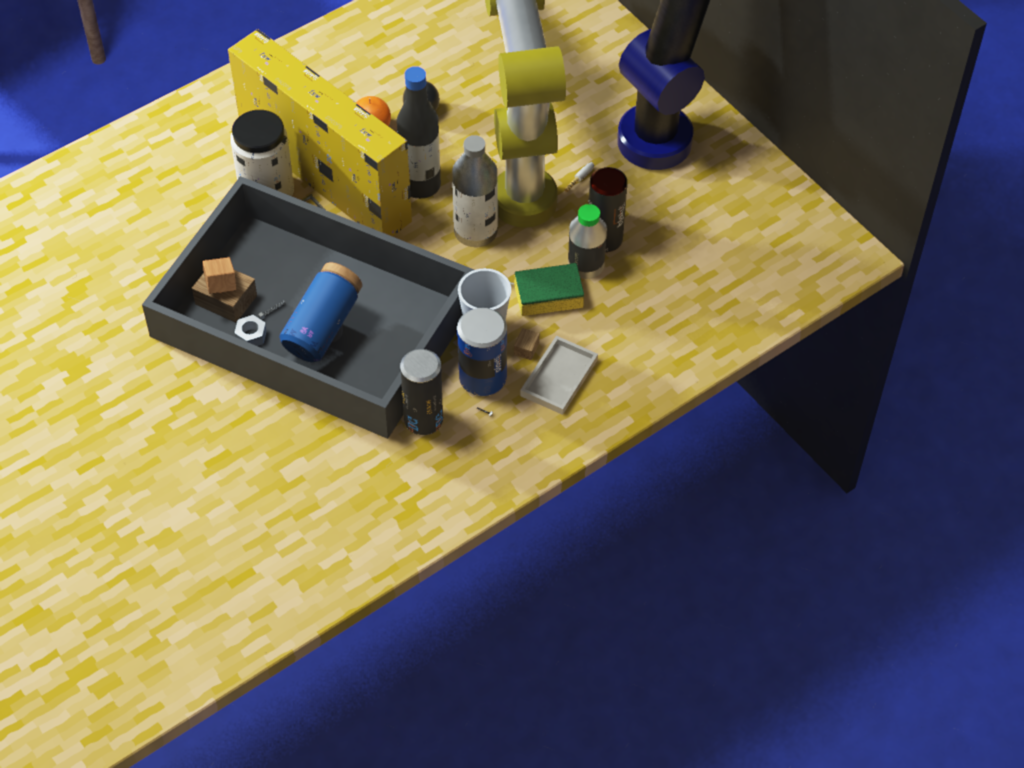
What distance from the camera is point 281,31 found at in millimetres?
3944

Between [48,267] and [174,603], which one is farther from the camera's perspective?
[48,267]

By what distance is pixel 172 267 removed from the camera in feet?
8.919

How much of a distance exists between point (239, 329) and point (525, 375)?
403 millimetres

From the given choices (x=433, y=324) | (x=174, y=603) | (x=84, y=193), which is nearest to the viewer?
(x=174, y=603)

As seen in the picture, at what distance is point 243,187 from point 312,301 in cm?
25.2

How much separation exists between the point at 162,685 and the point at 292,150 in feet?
2.774

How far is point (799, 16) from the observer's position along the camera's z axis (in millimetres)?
2730

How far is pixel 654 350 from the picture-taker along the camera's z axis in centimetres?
273.4

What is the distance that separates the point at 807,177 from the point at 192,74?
1469mm

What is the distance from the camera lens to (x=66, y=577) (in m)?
2.523

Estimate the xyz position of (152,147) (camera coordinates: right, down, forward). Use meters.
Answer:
(-0.541, -0.356, 2.945)

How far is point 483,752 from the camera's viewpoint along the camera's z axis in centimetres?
305.1

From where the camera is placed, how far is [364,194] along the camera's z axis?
2785 mm

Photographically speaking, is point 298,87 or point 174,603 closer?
point 174,603

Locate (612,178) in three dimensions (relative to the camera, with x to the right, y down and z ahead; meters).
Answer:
(0.141, -0.287, 2.738)

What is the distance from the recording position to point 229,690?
243.3 centimetres
